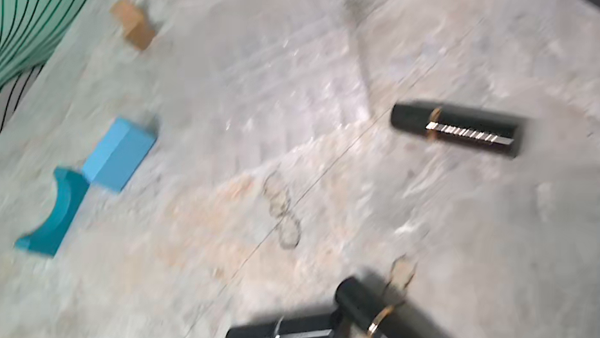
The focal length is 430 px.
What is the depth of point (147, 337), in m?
0.30
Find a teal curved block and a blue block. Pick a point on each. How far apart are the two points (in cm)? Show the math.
Teal curved block: at (42, 242), depth ≈ 37.9 cm
Blue block: at (111, 164), depth ≈ 35.1 cm
Gap across the image ≈ 10.1 cm
Depth gap = 37.9 − 35.1 = 2.8 cm
Total distance = √(gap across the image² + depth gap²) = √(10.1² + 2.8²) = 10.5 cm
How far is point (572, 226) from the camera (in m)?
0.21
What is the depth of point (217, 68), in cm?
35.5
